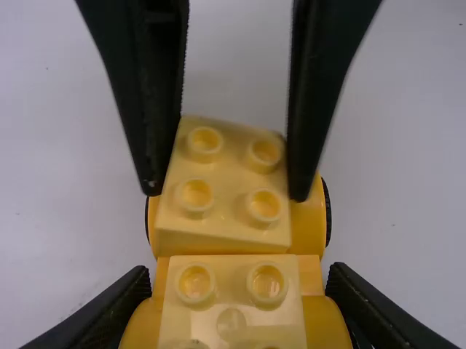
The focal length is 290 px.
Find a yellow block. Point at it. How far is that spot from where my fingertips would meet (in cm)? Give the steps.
Where the fingertips would meet: at (240, 280), depth ≈ 9.5 cm
Yellow block: at (223, 203), depth ≈ 7.1 cm
Forward = object depth − fingertip depth = 7.1 − 9.5 = -2.4 cm
Right of the fingertips ≈ -0.4 cm
Down from the fingertips ≈ -2.8 cm
Straight-line distance = √(forward² + right² + down²) = √((-2.4)² + (-0.4)² + (-2.8)²) = 3.7 cm
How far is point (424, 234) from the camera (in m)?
0.110
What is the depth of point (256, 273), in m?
0.065
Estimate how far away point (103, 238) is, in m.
0.116
